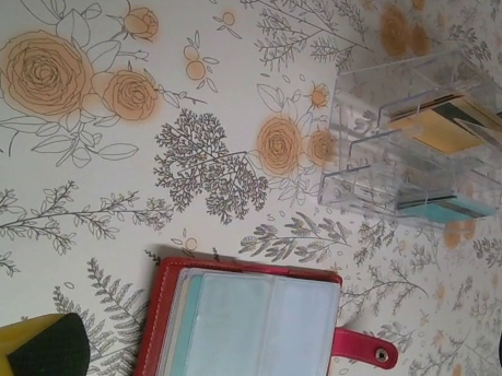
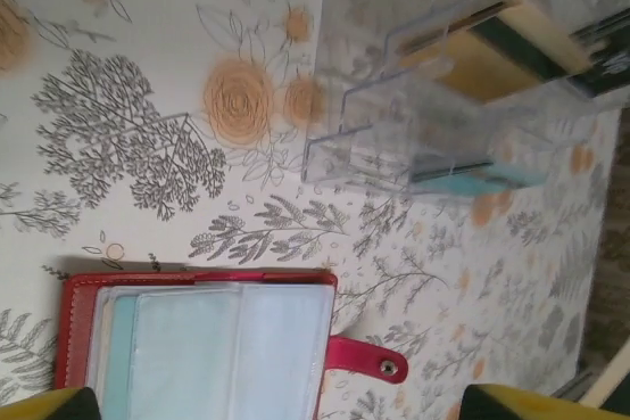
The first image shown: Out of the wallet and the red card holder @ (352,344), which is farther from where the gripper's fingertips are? red card holder
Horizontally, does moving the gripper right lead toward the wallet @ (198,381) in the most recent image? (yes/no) No.
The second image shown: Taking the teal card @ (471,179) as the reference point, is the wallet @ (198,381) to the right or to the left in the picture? left
